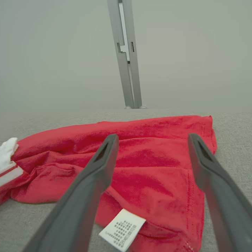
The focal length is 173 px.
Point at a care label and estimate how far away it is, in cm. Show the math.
Position in the image: (122, 228)
Opposite edges: (111, 220), (135, 237)
Apparent size = sqrt((135 - 111)^2 + (237 - 220)^2) = 29 px
True size ≈ 2.6 cm
Depth = focal length * true size / apparent size = 173 * 2.6 / 29 = 15.5 cm
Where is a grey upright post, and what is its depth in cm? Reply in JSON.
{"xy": [121, 55], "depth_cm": 68.0}
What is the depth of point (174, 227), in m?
0.154
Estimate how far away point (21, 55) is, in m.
0.731
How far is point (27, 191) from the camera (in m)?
0.224
